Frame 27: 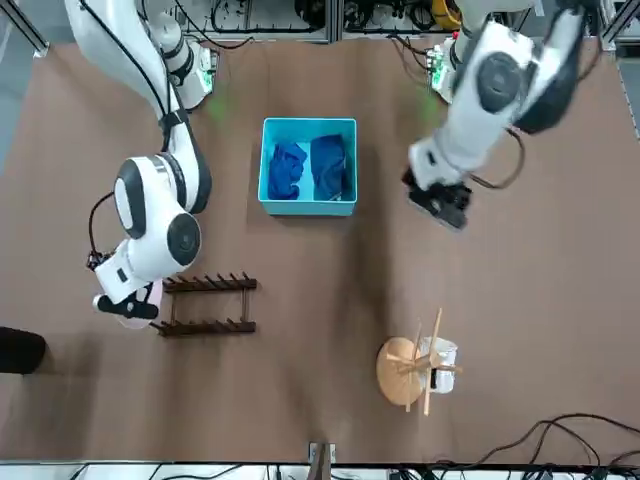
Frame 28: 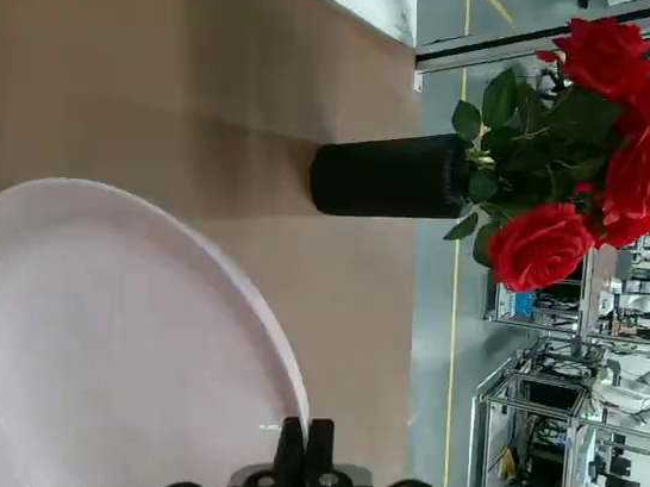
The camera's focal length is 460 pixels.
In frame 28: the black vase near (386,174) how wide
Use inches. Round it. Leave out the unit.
4
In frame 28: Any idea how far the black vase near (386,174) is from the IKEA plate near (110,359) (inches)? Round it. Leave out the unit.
16
